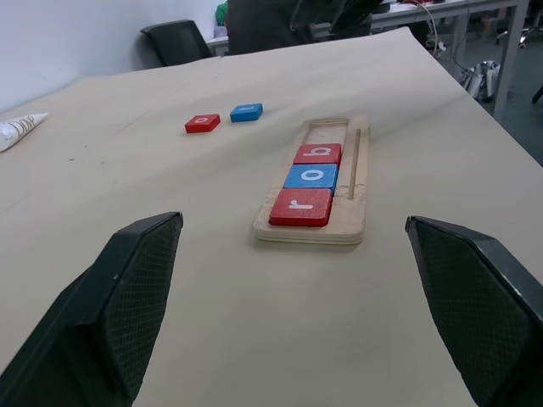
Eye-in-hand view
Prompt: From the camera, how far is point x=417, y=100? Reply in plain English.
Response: That's 13.8 inches.

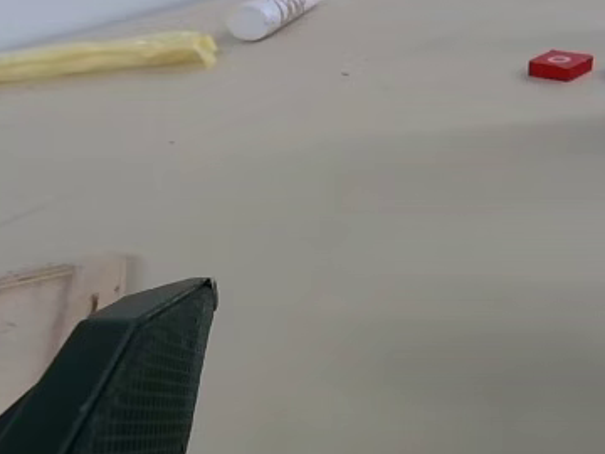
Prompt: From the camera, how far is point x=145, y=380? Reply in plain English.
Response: That's 3.0 inches.

